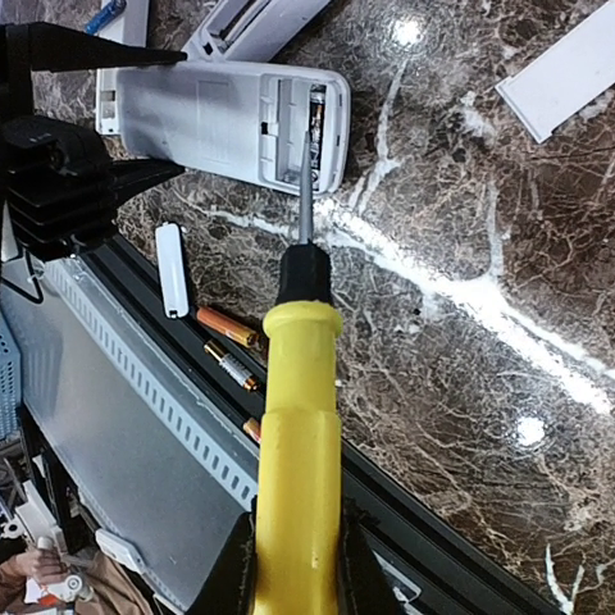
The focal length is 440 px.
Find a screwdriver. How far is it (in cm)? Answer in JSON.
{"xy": [300, 451], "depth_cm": 8.1}
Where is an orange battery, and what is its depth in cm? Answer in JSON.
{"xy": [209, 317], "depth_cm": 26.0}
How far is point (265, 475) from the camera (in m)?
0.081
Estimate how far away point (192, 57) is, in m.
0.196
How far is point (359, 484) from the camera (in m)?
0.233
